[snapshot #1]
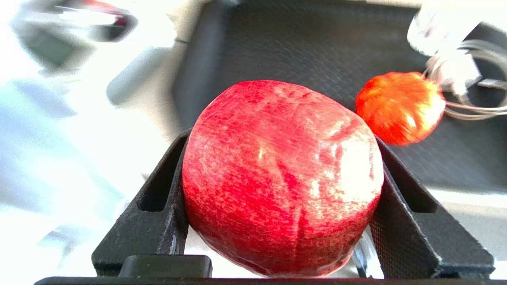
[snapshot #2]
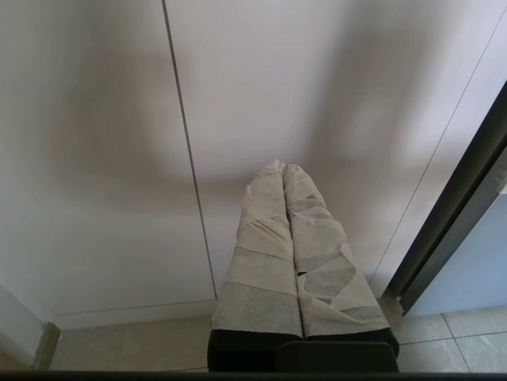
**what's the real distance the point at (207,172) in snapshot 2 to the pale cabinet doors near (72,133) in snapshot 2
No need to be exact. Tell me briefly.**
approx 22 centimeters

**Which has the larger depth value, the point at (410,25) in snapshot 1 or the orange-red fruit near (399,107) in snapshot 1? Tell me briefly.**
Probably the point at (410,25) in snapshot 1.

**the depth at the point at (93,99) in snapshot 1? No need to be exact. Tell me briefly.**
31 centimeters.

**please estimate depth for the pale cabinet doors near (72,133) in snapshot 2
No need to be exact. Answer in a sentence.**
I'd estimate 50 centimeters.

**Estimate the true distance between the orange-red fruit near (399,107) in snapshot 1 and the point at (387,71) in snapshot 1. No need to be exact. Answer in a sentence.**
My estimate is 14 centimeters.

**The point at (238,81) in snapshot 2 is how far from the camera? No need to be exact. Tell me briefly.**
48 centimeters, roughly.

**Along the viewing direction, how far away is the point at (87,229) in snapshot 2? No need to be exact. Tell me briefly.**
Somewhere near 67 centimeters.

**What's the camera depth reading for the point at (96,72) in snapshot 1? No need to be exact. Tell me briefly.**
Approximately 31 centimeters.

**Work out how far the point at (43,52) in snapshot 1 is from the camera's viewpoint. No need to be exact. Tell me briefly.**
32 centimeters.

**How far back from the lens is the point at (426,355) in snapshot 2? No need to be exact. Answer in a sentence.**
It's roughly 99 centimeters from the lens.

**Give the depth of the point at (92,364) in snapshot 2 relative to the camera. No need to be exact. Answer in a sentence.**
I'd say 95 centimeters.

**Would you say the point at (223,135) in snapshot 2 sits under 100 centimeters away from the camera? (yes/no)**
Yes

